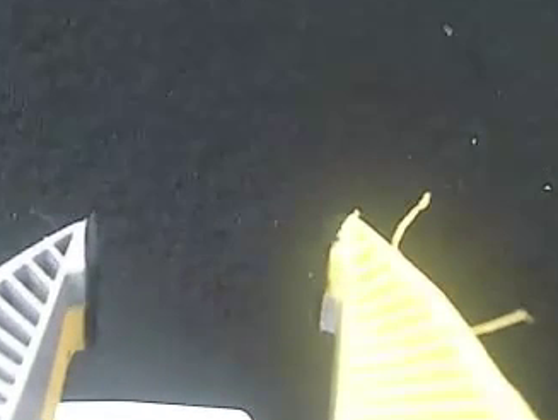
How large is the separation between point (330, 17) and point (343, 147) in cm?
5.0

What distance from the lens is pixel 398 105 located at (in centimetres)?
25.8

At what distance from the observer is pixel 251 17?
0.841ft

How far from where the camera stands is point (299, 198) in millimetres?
234

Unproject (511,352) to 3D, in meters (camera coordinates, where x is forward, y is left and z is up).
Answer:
(0.233, -0.063, -0.039)

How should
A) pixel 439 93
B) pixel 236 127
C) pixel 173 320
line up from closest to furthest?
pixel 173 320, pixel 236 127, pixel 439 93

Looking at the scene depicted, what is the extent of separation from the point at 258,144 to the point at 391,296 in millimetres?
139

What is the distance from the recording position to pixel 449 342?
0.100 meters

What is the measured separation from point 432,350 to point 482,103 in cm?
18.3

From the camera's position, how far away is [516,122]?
10.55 inches

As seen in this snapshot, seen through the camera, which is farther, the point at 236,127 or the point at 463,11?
the point at 463,11

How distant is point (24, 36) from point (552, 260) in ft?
0.568

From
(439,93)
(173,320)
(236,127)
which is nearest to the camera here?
(173,320)

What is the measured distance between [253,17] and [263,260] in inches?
3.36

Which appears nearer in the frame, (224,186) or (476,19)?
(224,186)

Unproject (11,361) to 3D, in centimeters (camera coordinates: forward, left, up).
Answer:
(8.9, 3.1, -1.8)

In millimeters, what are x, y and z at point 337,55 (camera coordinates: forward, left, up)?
(259, -19, 51)

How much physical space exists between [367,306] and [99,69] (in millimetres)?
155

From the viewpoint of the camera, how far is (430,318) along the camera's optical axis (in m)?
0.102

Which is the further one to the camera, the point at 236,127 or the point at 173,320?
the point at 236,127

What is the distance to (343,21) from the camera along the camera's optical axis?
26.6cm

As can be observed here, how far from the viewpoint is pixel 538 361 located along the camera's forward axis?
0.768 feet

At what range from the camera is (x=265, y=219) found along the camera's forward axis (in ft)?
0.746
